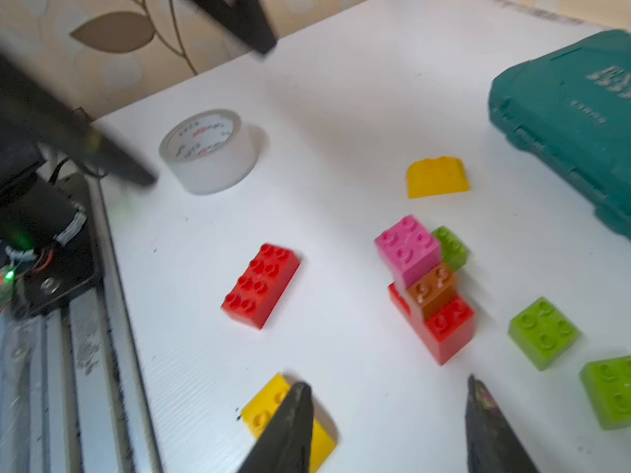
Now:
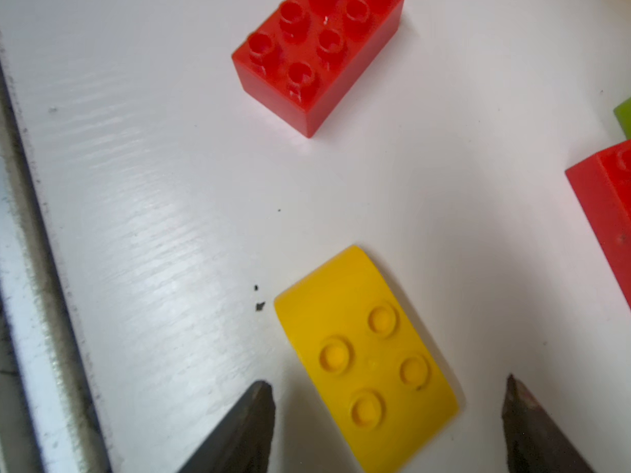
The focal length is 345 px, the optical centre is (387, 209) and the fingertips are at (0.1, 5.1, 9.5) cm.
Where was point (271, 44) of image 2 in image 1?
[235, 296]
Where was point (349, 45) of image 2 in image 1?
[268, 283]
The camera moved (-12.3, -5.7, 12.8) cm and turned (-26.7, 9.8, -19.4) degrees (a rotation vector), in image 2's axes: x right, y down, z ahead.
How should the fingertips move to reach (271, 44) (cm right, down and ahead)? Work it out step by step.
Same point in image 1: (235, 296)
Lens distortion: small
With the camera's turn undone = (235, 296) rotated by (26.7, -9.8, 19.4) degrees = (158, 61)
Parallax in x = 158 - 271 = -113 px
Pixels from centre = 158 - 387 = -229 px
Depth = (focal length * move right - pixels from centre * move ahead) / parallax = (345 * (-12.3) - (-229) * 12.8) / (-113) = (-4243.5 - (-2931.2)) / (-113) = -1312.3 / (-113) = 11.6 cm
Right of the camera: about -3.9 cm
Down from the camera: about -5.2 cm
From the fingertips = (right, down, depth) - fingertips = (-3.9, -5.2, 11.6) - (0.1, 5.1, 9.5) = (-4.0, -10.3, 2.1) cm
Between the fingers? no
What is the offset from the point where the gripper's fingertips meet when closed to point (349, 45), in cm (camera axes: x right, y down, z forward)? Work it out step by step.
Same point in image 1: (268, 283)
Lens distortion: small
With the camera's turn undone = (268, 283) rotated by (26.7, -9.8, 19.4) degrees = (199, 60)
Parallax in x = 199 - 349 = -150 px
Pixels from centre = 199 - 387 = -188 px
Depth = (focal length * move right - pixels from centre * move ahead) / parallax = (345 * (-12.3) - (-188) * 12.8) / (-150) = (-4243.5 - (-2406.4)) / (-150) = -1837.1 / (-150) = 12.2 cm
Right of the camera: about -1.3 cm
Down from the camera: about -5.4 cm
From the fingertips = (right, down, depth) - fingertips = (-1.3, -5.4, 12.2) - (0.1, 5.1, 9.5) = (-1.4, -10.5, 2.7) cm
Between the fingers? no
